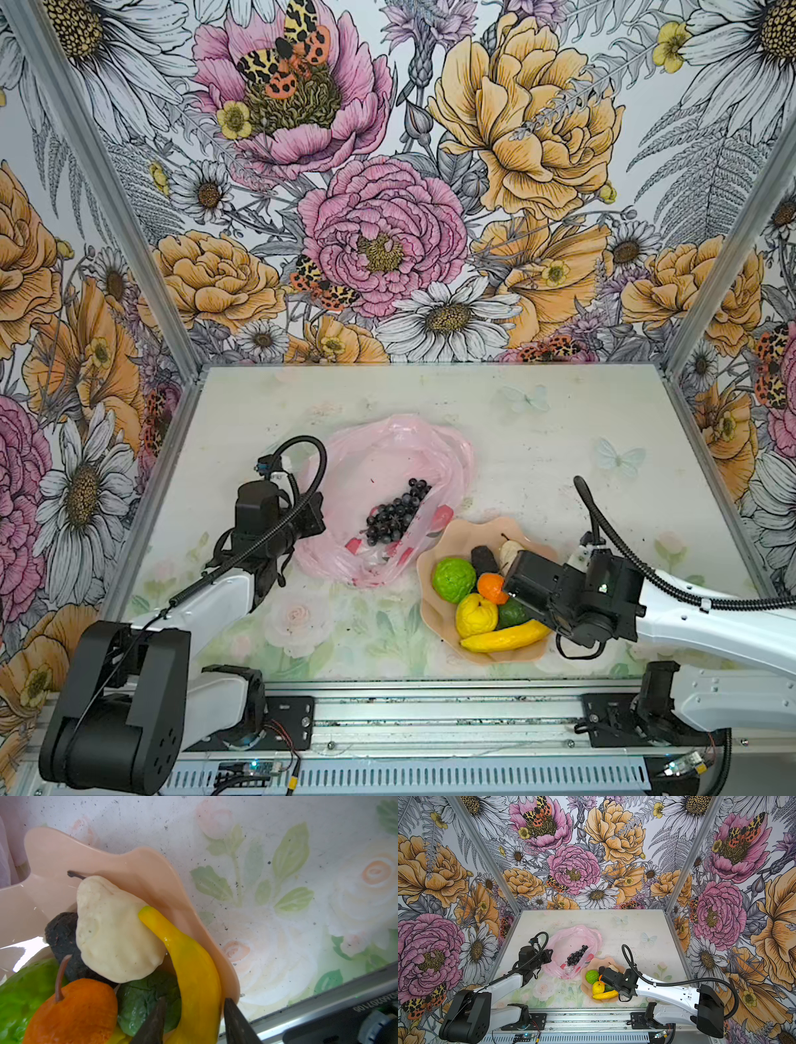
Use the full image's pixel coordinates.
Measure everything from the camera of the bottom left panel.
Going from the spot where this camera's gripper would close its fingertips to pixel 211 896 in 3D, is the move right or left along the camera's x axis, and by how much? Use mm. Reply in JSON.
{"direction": "right", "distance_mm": 20}

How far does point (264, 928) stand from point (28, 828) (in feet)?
1.041

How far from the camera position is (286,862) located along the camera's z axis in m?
0.143

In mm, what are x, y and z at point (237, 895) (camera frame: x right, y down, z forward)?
(46, -33, 153)

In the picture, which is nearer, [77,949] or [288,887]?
[77,949]

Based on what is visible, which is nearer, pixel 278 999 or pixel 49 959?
pixel 49 959

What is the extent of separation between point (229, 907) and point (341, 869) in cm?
11.2

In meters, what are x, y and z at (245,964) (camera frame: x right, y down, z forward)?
(0.058, 0.040, 0.160)

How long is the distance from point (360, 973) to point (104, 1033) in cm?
22.9

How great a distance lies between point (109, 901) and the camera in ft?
0.311

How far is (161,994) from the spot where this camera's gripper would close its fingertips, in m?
0.031

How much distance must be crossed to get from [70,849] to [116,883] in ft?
0.128

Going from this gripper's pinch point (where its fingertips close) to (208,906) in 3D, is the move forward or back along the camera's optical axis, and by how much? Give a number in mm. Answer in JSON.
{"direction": "forward", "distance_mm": 65}

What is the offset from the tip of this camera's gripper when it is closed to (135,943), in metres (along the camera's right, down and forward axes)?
(-0.040, -0.040, 0.001)

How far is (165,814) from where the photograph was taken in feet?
0.509

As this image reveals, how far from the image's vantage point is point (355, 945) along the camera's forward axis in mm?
142

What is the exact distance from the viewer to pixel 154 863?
97 mm

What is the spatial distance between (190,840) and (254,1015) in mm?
202

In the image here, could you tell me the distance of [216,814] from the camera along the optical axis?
5.81 inches

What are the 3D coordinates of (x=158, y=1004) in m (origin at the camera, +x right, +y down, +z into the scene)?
(-0.022, 0.043, 0.083)

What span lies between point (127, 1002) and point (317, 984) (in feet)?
0.660

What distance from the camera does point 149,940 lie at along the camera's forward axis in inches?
3.97

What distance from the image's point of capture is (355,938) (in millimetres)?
141

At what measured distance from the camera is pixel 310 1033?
15.1 centimetres
